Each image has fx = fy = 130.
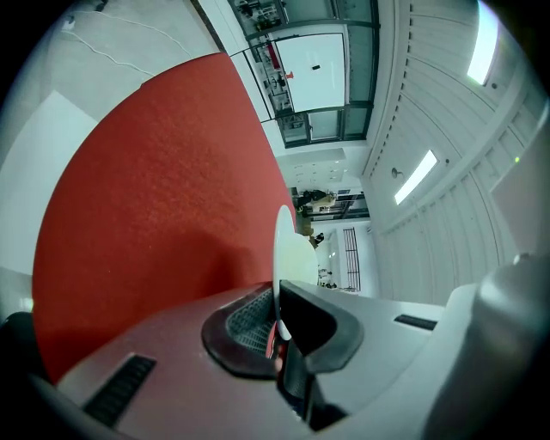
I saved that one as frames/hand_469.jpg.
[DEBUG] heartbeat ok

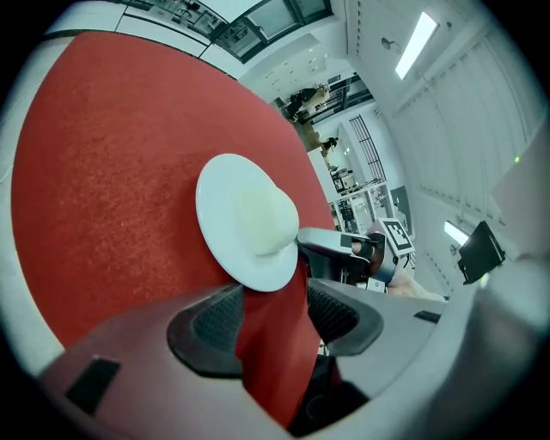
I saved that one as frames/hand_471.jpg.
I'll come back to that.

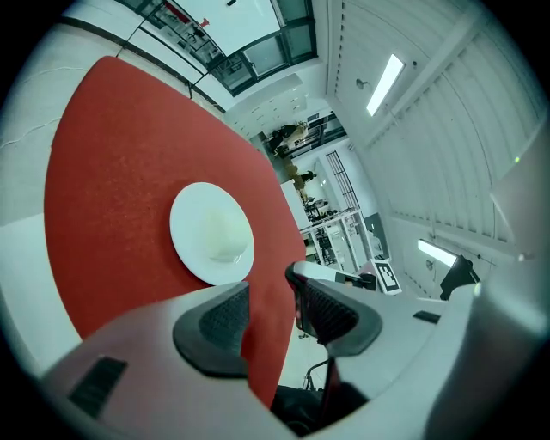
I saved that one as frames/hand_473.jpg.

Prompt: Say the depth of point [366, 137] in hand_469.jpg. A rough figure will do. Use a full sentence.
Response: In camera coordinates, point [366, 137] in hand_469.jpg has a depth of 2.4 metres.

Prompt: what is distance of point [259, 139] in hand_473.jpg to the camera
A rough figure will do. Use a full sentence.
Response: The estimated depth of point [259, 139] in hand_473.jpg from the camera is 3.1 metres.

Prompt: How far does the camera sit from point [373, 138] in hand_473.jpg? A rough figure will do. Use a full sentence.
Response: The camera is separated from point [373, 138] in hand_473.jpg by 2.0 metres.

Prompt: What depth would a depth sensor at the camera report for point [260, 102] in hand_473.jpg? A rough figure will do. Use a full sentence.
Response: The camera is separated from point [260, 102] in hand_473.jpg by 2.0 metres.

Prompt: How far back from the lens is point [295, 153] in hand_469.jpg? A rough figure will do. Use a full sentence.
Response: Along the camera's viewing axis, point [295, 153] in hand_469.jpg is 2.9 metres out.

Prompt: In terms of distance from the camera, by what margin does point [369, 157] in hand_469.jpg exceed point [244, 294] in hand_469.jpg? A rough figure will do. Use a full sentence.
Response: Along the optical axis, point [369, 157] in hand_469.jpg is offset behind point [244, 294] in hand_469.jpg by 2.6 metres.

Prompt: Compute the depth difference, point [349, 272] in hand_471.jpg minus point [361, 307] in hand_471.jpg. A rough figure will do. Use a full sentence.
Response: Point [349, 272] in hand_471.jpg is farther from the camera than point [361, 307] in hand_471.jpg by 0.1 metres.

